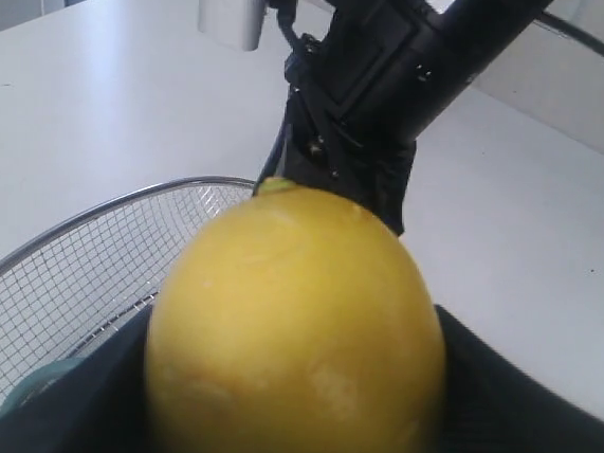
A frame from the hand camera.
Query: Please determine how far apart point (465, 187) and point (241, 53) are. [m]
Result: 0.315 m
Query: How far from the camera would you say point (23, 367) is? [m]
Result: 0.308 m
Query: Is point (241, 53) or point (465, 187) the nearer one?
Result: point (465, 187)
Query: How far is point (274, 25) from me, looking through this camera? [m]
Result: 0.708 m
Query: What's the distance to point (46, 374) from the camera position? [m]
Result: 0.300 m
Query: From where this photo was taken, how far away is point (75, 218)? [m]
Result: 0.321 m
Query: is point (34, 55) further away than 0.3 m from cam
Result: yes
